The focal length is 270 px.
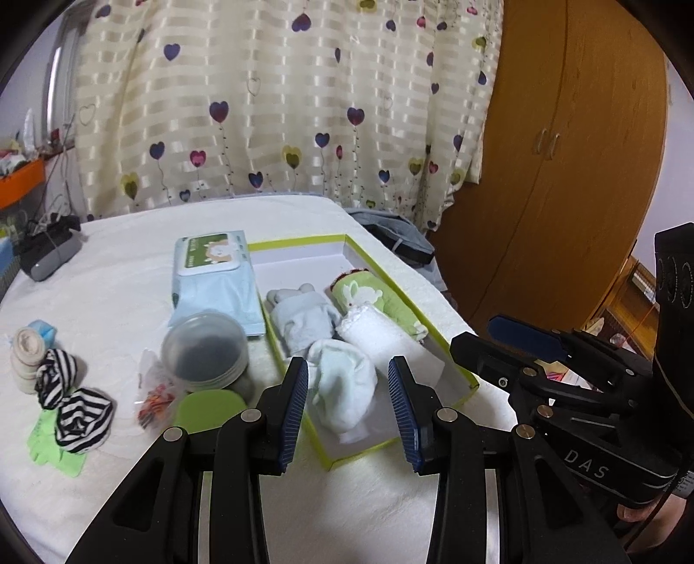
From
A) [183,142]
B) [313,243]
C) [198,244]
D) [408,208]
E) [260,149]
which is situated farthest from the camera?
[408,208]

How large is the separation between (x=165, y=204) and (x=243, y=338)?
2.038 ft

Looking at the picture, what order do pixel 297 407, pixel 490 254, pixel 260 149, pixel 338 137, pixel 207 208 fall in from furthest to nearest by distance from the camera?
pixel 490 254 > pixel 338 137 > pixel 260 149 > pixel 207 208 > pixel 297 407

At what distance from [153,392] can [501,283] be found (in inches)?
41.33

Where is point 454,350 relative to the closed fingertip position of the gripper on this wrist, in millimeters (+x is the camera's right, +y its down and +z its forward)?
(58, -5, 3)

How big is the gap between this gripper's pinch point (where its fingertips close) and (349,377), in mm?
61

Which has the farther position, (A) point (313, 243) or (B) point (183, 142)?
(B) point (183, 142)

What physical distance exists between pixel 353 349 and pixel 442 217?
103.8cm

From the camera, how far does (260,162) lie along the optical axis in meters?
0.640

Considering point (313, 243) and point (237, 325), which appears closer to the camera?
point (237, 325)

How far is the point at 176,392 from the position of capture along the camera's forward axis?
15.1cm

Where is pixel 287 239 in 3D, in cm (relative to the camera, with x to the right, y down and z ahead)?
(-7.9, -7.5, 35.1)

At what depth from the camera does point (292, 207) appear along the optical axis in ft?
1.713

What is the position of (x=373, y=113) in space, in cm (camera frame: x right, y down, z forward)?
(8.8, -58.5, 71.7)

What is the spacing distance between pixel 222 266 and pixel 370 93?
0.779 m

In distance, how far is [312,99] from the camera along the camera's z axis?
594 mm

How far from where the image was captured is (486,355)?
120mm

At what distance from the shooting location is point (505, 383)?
106mm

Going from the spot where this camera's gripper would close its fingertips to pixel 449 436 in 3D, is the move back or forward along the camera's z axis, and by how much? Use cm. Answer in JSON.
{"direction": "back", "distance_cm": 6.3}

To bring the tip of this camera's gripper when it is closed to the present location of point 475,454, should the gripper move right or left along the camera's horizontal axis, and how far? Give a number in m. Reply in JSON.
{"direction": "right", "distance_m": 0.035}

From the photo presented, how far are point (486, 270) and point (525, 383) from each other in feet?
3.219

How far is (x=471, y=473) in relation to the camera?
5.0 centimetres

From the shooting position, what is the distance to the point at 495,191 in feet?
2.717

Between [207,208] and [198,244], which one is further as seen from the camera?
[207,208]

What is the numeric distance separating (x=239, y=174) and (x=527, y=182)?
0.922 m

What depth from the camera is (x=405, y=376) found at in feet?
0.329

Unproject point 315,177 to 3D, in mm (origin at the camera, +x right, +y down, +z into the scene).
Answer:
(-95, -363, 768)
